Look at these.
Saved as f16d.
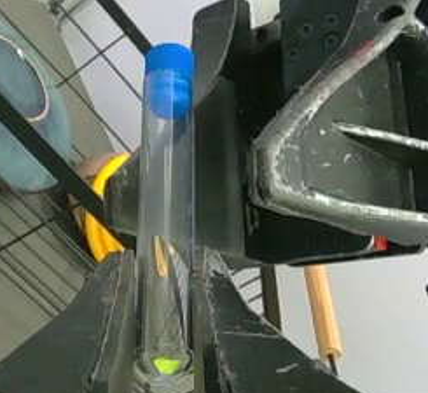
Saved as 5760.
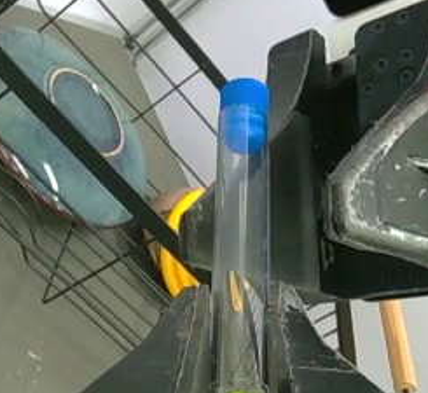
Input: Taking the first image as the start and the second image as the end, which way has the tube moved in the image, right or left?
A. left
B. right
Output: B. right
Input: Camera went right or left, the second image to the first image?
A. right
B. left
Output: A. right
